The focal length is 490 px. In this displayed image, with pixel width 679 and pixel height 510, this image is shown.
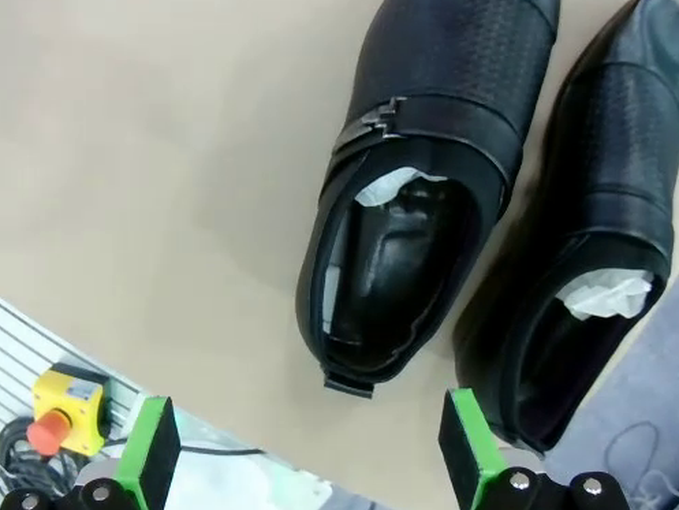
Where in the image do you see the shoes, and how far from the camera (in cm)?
(433, 89), 20.3 cm

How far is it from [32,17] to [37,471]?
54.3 centimetres

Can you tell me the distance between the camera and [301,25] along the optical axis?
0.856 feet

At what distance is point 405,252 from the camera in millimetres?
240

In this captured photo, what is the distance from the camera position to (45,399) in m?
0.443

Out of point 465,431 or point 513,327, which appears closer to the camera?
point 465,431

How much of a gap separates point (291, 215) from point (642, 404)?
1.519 m

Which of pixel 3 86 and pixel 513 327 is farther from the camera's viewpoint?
pixel 3 86

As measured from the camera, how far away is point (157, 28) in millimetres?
262

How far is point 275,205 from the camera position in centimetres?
29.3

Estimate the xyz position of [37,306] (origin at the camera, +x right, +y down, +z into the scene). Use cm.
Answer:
(-22.6, 3.9, 32.3)

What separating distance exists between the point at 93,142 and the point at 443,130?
0.723ft

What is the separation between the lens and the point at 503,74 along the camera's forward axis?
0.203m

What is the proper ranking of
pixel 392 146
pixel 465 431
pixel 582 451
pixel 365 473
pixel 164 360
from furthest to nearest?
pixel 582 451
pixel 365 473
pixel 164 360
pixel 392 146
pixel 465 431

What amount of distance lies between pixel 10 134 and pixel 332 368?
0.270 meters

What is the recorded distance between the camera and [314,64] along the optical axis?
26.8 cm

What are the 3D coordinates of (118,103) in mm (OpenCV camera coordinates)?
(-136, -95, 276)

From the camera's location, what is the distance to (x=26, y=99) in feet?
0.902
